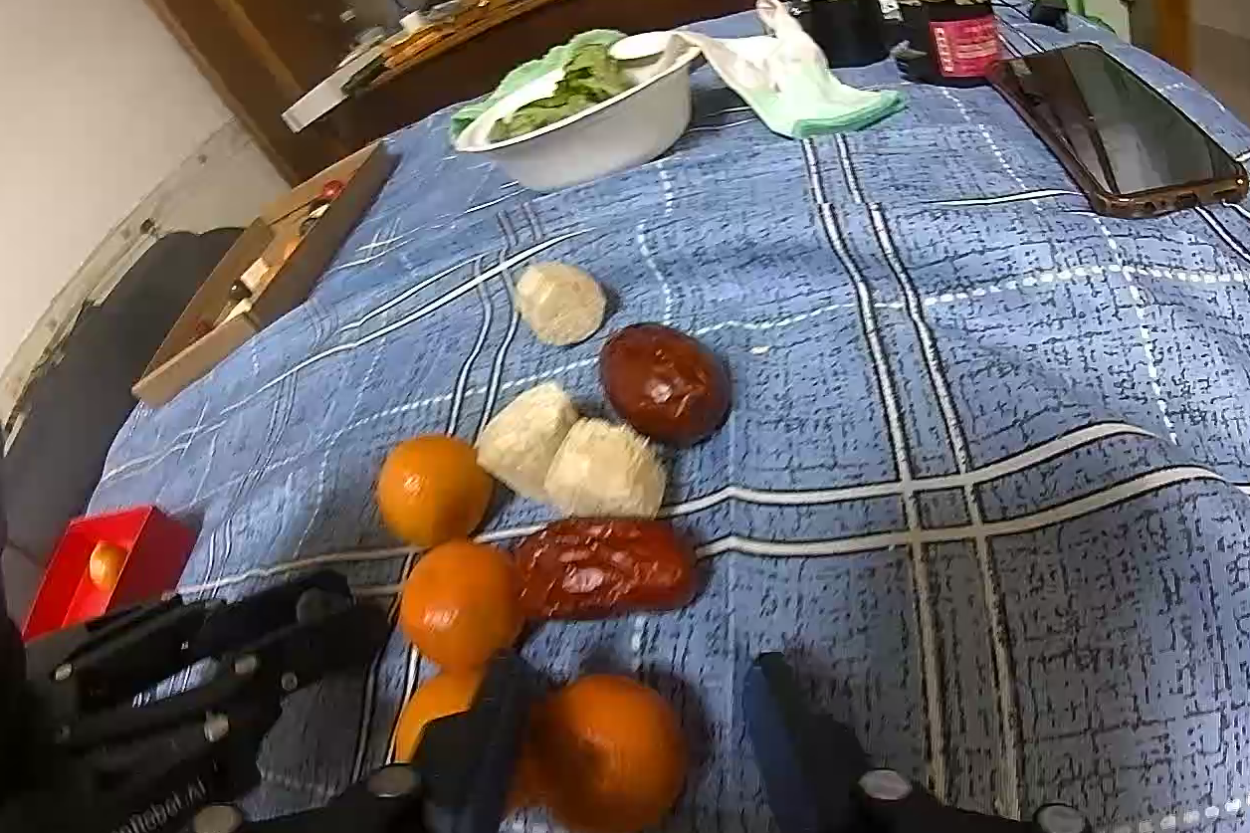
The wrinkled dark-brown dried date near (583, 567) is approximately 0.022 m in width.
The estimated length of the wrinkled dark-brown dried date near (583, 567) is 0.042 m.
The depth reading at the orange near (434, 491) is 0.170 m.
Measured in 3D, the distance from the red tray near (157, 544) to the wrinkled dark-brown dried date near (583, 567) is 0.278 m.
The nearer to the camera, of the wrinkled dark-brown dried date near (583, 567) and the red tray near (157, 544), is the wrinkled dark-brown dried date.
